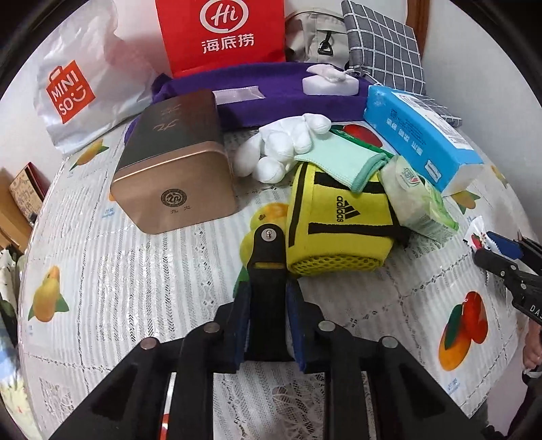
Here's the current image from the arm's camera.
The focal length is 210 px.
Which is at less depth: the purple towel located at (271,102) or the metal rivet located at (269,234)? metal rivet
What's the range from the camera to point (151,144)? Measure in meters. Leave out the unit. 0.113
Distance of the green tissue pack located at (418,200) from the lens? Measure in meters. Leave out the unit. 0.104
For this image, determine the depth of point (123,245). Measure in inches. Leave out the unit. 5.8
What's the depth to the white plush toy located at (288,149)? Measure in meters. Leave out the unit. 0.145
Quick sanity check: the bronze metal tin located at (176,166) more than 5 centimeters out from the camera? yes
